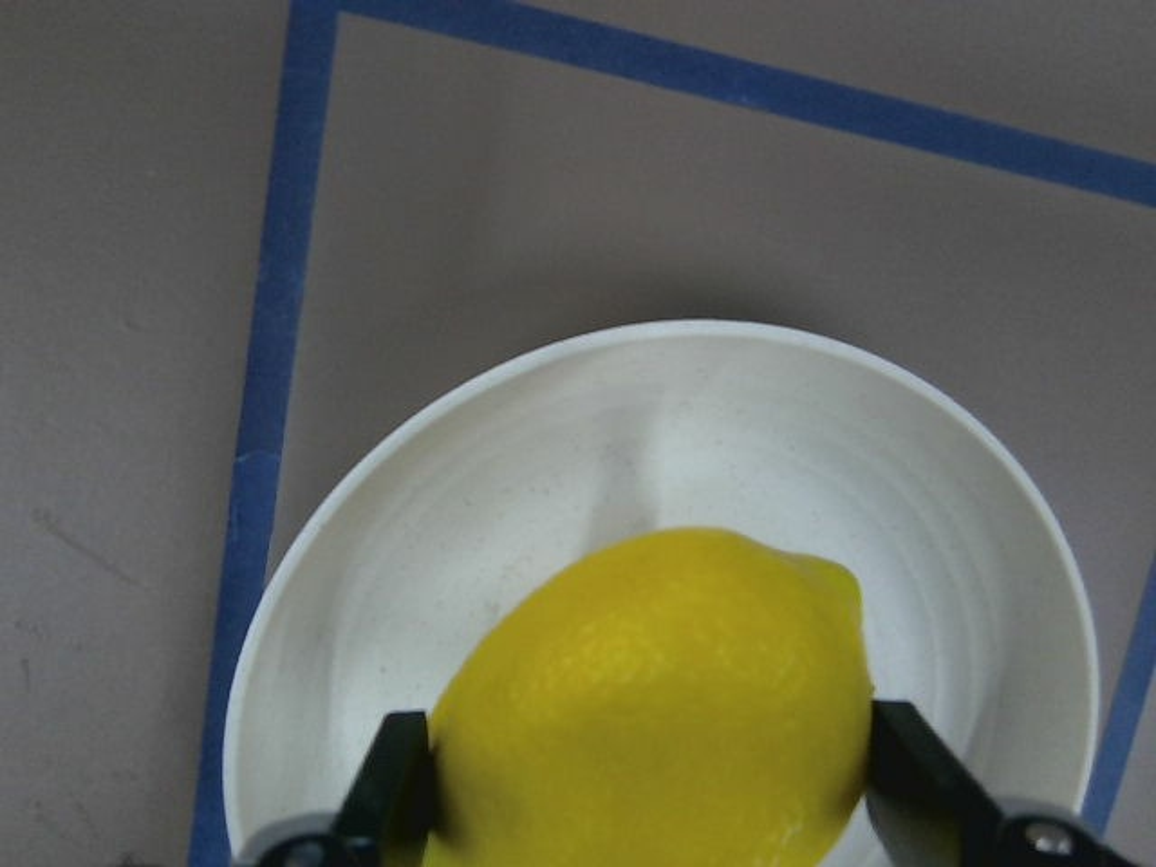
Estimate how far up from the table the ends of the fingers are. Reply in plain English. To bring its tips level with the table, the hand must descend 5.0 cm.
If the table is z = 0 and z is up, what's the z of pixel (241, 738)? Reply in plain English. Relative to the table, the height of pixel (241, 738) is 2.8 cm.
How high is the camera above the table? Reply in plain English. The lens's height over the table is 19.4 cm.
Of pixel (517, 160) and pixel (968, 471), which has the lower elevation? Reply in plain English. The one that's lower is pixel (517, 160).
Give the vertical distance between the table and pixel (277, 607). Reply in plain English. Measured up from the table, pixel (277, 607) is at 2.8 cm.
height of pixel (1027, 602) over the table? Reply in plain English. Pixel (1027, 602) is 2.0 cm above the table.
